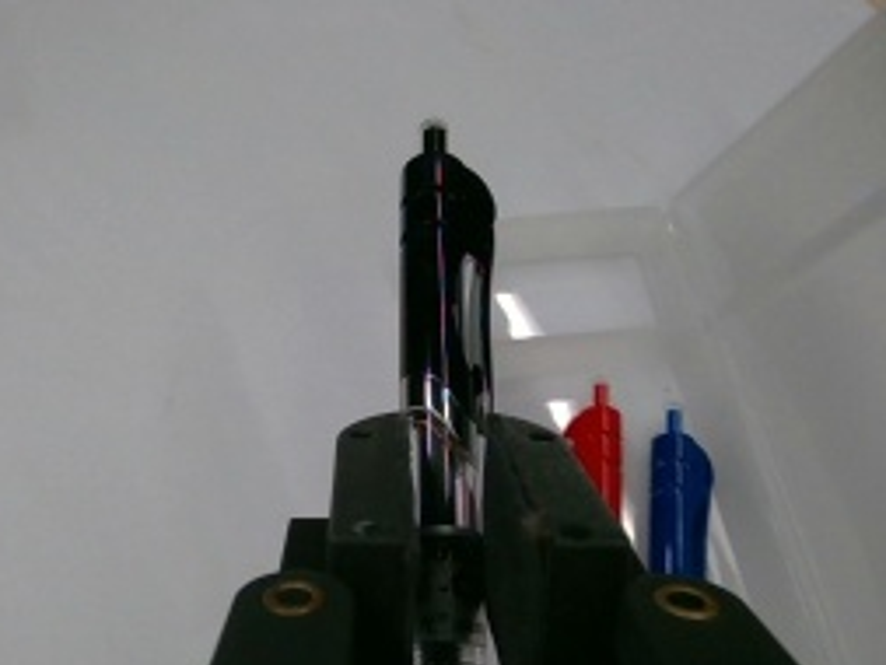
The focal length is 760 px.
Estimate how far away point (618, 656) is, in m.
0.07
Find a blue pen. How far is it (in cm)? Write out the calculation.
Position in the image: (681, 460)
Edge pixels: (654, 490), (710, 493)
Size in the image = sqrt((710 - 654)^2 + (493 - 490)^2) = 56 px
True size ≈ 1.5 cm
Distance from the camera = focal length * true size / size in the image = 760 * 1.5 / 56 = 20.4 cm
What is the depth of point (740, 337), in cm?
20.5
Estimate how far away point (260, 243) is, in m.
0.25
